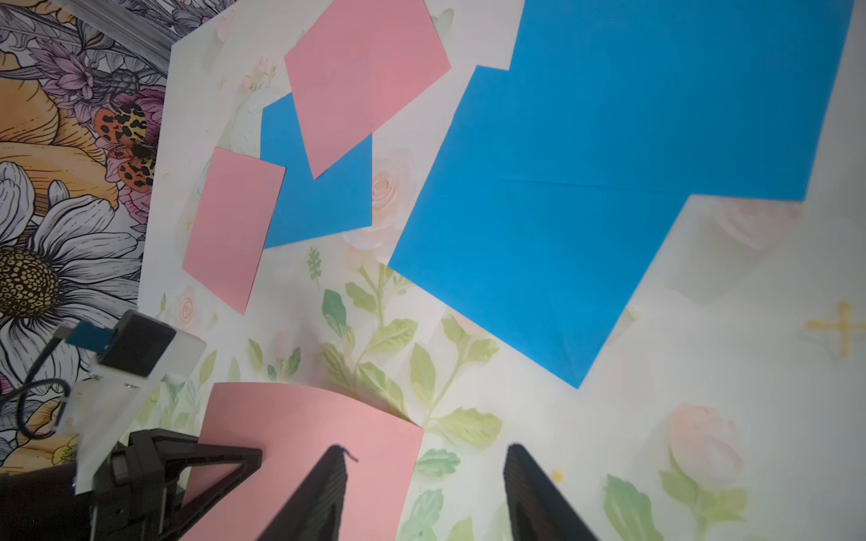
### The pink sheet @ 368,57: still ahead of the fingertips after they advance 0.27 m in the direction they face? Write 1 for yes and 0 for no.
1

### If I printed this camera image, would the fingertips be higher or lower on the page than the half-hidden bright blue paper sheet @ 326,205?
lower

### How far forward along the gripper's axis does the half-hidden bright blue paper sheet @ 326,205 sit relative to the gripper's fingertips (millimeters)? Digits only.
285

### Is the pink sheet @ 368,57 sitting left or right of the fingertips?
left

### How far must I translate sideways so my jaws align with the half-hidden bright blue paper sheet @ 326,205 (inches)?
5 to the left

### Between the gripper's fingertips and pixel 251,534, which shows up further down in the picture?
pixel 251,534

